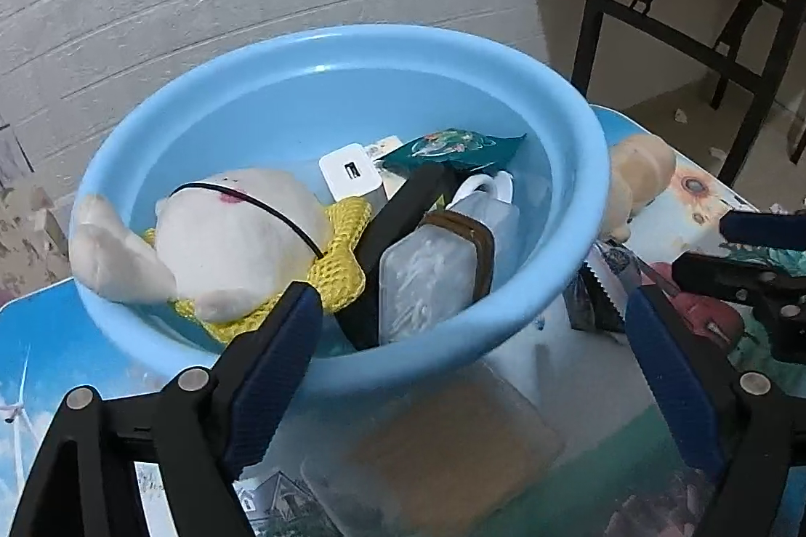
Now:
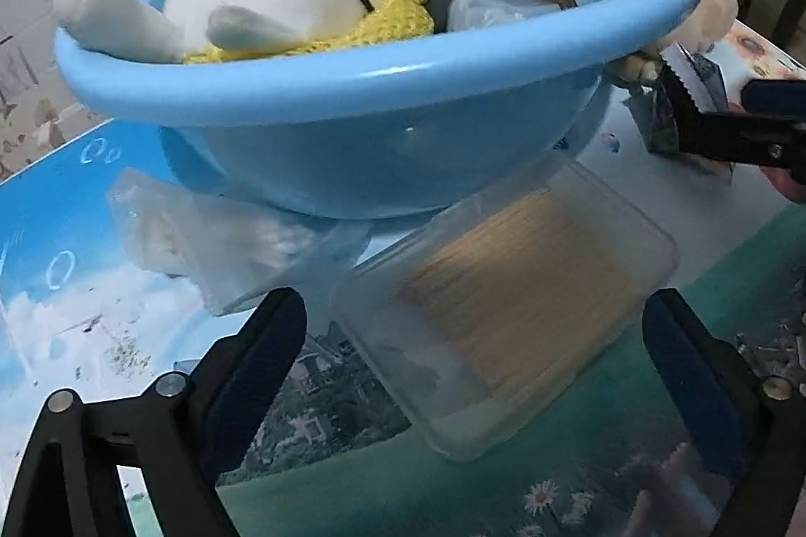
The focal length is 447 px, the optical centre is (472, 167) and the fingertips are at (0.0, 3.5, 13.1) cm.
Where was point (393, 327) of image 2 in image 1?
[349, 479]
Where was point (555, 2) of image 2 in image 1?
[473, 242]
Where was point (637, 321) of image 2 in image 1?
[539, 480]
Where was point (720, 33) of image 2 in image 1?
[659, 189]
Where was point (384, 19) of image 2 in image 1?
[327, 273]
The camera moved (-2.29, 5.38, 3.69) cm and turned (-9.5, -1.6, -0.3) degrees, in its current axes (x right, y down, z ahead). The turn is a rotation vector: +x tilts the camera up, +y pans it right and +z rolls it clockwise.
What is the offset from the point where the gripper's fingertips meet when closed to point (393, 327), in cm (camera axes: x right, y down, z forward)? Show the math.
Same point in image 1: (349, 479)
Lens distortion: too large to triangulate
Depth ≈ 13.4 cm
Right of the camera ≈ -2.5 cm
Down from the camera ≈ 5.1 cm
From the fingertips = (right, down, depth) − fingertips = (-2.5, 5.1, 13.4) − (0.0, 3.5, 13.1) = (-2.5, 1.6, 0.3) cm
If I closed now, would that point be between the fingertips? maybe
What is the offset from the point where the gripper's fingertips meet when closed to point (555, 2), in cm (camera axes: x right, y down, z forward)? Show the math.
Same point in image 1: (473, 242)
Lens distortion: small
With the camera's turn undone = (473, 242) rotated by (9.5, 1.6, 0.3) degrees = (485, 167)
Parallax in y = 167 − 2 = 165 px
Pixels from centre = 167 − 167 = 0 px
Depth = (focal length × move down − pixels from centre × move ahead) ÷ parallax = (447 × 5.38 − 0 × 3.69) ÷ 165 = (2404.86 − 0) ÷ 165 = 2404.86 ÷ 165 = 14.6 cm
Right of the camera ≈ 2.9 cm
Down from the camera ≈ -5.7 cm
From the fingertips = (right, down, depth) − fingertips = (2.9, -5.7, 14.6) − (0.0, 3.5, 13.1) = (2.9, -9.2, 1.5) cm
If I closed now, would that point be between the fingertips? no
